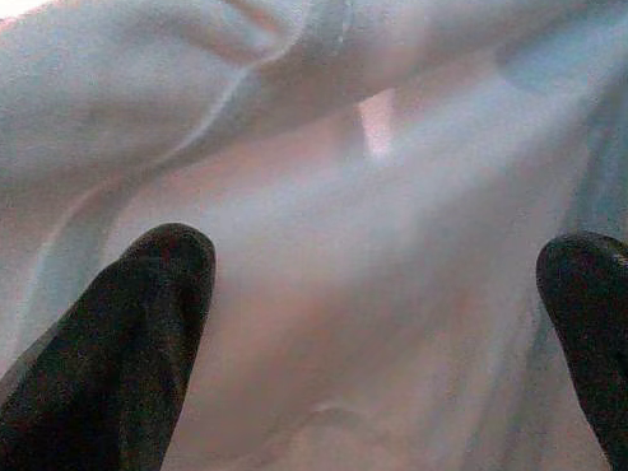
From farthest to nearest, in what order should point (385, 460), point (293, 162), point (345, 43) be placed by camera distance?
1. point (385, 460)
2. point (293, 162)
3. point (345, 43)

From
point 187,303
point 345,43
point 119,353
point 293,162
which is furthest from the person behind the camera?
point 293,162

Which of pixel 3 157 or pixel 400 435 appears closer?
pixel 3 157

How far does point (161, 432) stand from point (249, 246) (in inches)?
1.78

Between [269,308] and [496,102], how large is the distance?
108 mm

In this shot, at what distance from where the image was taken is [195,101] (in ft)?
0.290

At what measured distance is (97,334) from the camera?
6.5 centimetres

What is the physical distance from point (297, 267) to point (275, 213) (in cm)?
1.4

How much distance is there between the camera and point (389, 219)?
141 millimetres

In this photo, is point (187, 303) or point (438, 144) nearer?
point (187, 303)

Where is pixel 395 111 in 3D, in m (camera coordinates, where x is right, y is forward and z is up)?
(0.024, 0.152, 0.037)

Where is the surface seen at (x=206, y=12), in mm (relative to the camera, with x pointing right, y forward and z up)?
(-17, 82, 35)

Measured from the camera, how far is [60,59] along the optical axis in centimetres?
7.5

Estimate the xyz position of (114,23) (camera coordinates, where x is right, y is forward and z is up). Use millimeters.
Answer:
(-30, 78, 32)

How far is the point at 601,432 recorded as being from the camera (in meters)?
0.079

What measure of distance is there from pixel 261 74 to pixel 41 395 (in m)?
0.062

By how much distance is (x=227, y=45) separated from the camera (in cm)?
8.6

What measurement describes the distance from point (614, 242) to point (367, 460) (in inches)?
5.64

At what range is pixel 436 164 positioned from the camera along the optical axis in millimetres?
152

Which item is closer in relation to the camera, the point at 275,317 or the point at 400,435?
the point at 275,317

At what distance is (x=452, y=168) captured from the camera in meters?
0.155

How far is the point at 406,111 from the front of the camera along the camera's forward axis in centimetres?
15.3
